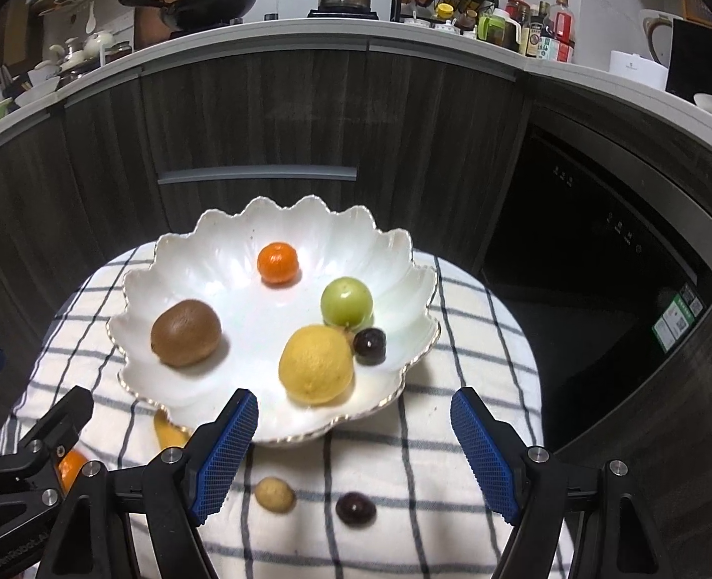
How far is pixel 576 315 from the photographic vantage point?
461 mm

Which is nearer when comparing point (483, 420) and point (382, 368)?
point (483, 420)

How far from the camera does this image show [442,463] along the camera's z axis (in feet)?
0.687

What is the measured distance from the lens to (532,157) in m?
0.597

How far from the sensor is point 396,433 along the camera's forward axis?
228 millimetres

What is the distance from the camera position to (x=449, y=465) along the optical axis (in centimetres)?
20.7

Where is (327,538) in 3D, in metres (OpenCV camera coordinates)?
(-0.019, 0.171, 0.162)

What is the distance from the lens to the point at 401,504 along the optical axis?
18.4 centimetres

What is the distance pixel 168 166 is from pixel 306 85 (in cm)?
45.7

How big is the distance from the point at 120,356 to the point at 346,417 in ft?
0.836

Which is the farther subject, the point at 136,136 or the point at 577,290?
the point at 136,136

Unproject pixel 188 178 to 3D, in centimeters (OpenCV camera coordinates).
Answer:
(-47.7, -32.4, 75.3)

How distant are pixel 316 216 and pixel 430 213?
0.562 meters

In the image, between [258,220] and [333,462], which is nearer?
[333,462]

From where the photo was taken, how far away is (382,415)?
24.0 centimetres

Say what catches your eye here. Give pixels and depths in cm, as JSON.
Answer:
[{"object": "dark round grape", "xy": [369, 345], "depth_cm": 24.8}, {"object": "small tan round fruit", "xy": [275, 494], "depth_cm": 16.7}]

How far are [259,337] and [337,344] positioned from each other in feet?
0.330

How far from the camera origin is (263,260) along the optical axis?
0.315m
